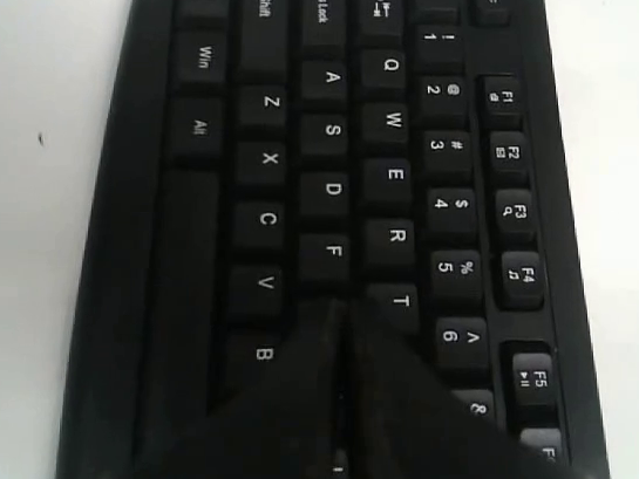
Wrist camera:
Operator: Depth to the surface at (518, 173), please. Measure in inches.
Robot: 6.8
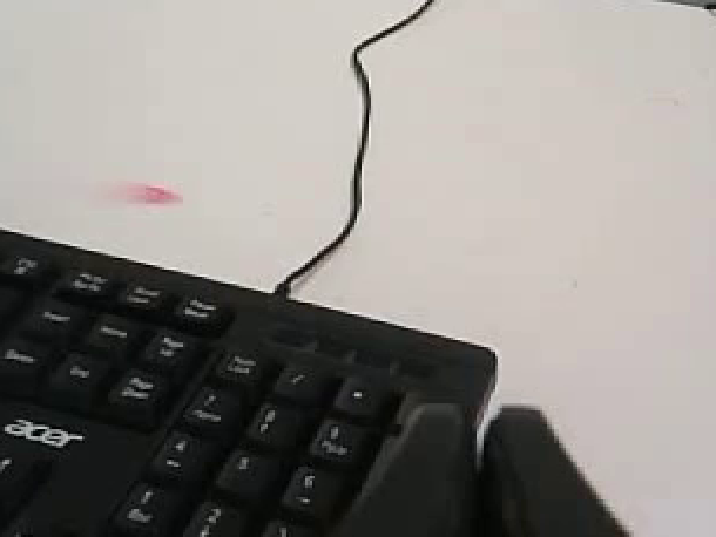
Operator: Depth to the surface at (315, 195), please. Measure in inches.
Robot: 19.1
